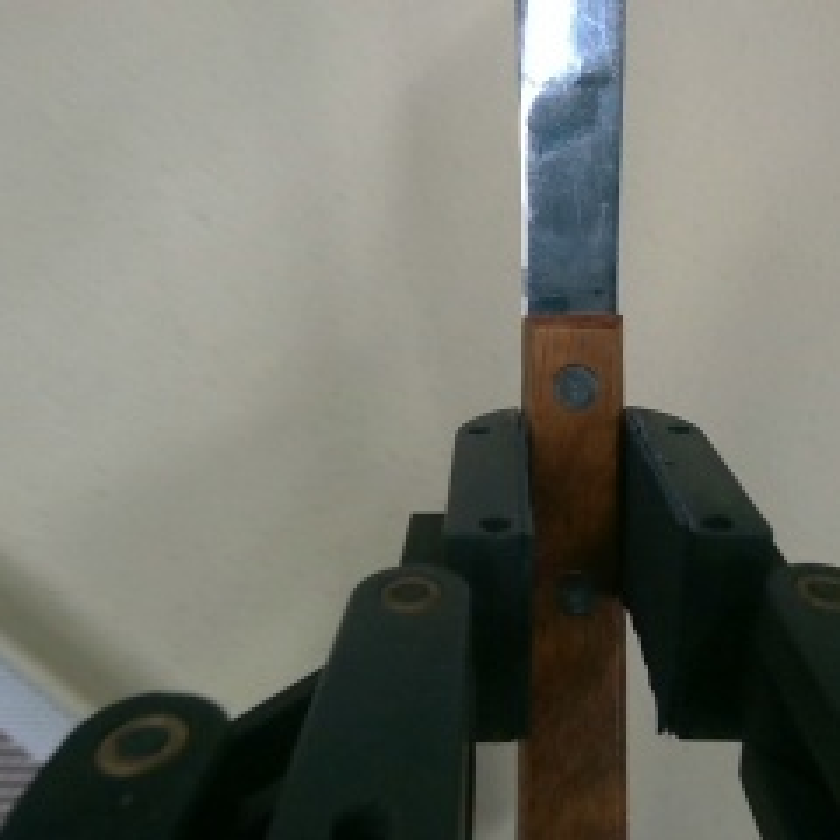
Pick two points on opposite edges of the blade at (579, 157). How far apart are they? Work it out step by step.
Real span: about 1.2 cm
Endpoints: (523, 157), (621, 157)
Span in pixels = 621 - 523 = 98 px
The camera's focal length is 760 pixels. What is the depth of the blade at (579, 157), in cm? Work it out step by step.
Distance from the camera = focal length * real span / span in pixels = 760 * 1.2 / 98 = 9.3 cm
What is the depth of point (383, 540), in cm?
14.6
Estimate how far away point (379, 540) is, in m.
0.146
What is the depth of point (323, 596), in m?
0.142
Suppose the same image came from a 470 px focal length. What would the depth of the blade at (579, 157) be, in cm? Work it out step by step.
Distance from the camera = focal length * real span / span in pixels = 470 * 1.2 / 98 = 5.8 cm
